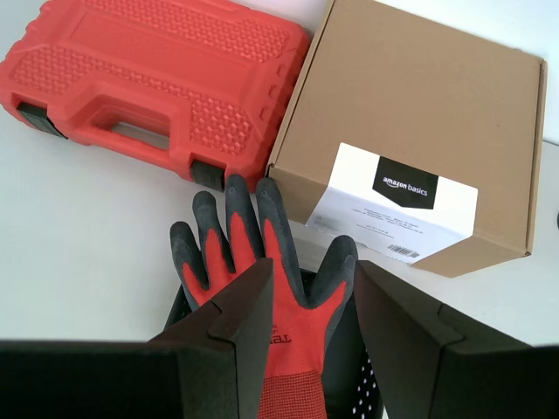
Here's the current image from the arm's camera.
1. i need the depth for the surface at [255, 54]
351mm
2. What distance is the surface at [520, 201] from the camera at?
276mm
3. Looking at this photo, what's the depth of the surface at [536, 291]?
375mm
4. Please report the distance between the lens and the surface at [65, 25].
340mm
5. How far does the camera sit from the surface at [451, 72]?
310mm
6. Can you tell if the surface at [164, 60] is more than 440mm away from the camera?
no
7. Tell me how far into the scene the surface at [45, 221] sits, measured from the camera.
344mm
